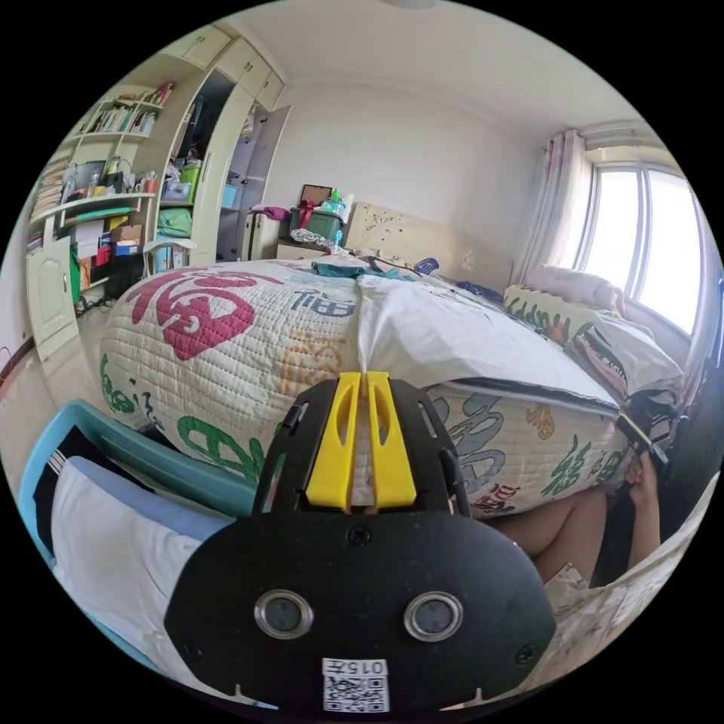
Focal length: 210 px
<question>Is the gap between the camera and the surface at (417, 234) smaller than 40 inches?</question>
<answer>Nope.</answer>
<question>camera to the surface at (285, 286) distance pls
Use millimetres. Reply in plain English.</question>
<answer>Relative to the camera, the surface at (285, 286) sits at a depth of 361 millimetres.</answer>
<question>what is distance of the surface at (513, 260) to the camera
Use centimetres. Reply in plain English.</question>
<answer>Along the camera's viewing axis, the surface at (513, 260) is 252.8 centimetres out.</answer>
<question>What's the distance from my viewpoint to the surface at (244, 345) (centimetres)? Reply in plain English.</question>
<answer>The range from the camera to the surface at (244, 345) is 23.4 centimetres.</answer>
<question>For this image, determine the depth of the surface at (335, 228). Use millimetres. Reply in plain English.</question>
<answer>The camera is separated from the surface at (335, 228) by 2280 millimetres.</answer>
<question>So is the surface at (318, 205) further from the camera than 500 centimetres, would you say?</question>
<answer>Nope.</answer>
